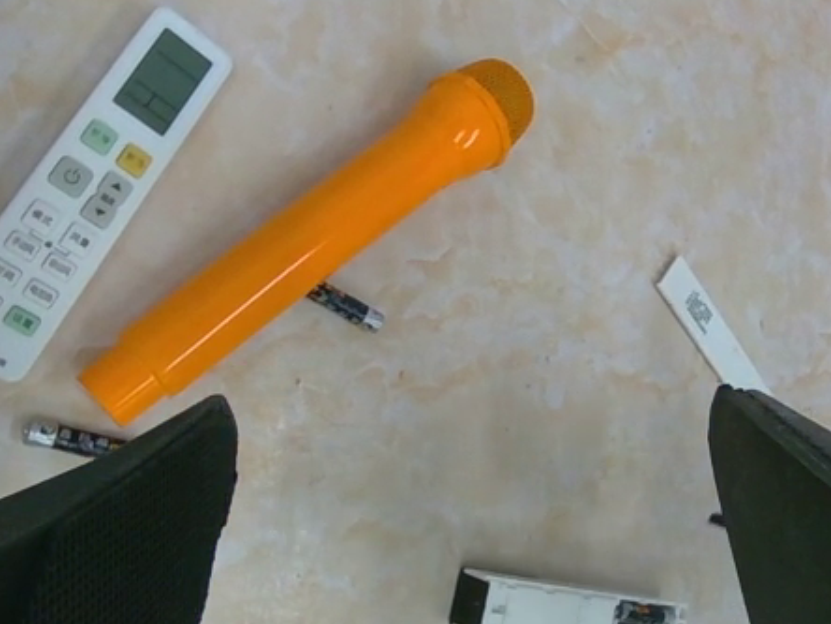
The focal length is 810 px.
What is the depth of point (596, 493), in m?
0.456
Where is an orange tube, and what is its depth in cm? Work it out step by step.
Location: (468, 118)
Edges: (90, 391), (525, 81)
Size in pixels = √((525 - 90)² + (391 - 81)²) = 534 px
Actual size ≈ 22.9 cm
Distance = focal length · actual size / size in pixels = 810 · 22.9 / 534 = 34.7 cm
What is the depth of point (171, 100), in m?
0.308
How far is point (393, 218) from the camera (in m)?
0.352
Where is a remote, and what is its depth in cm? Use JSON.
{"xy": [0, 310], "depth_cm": 27.2}
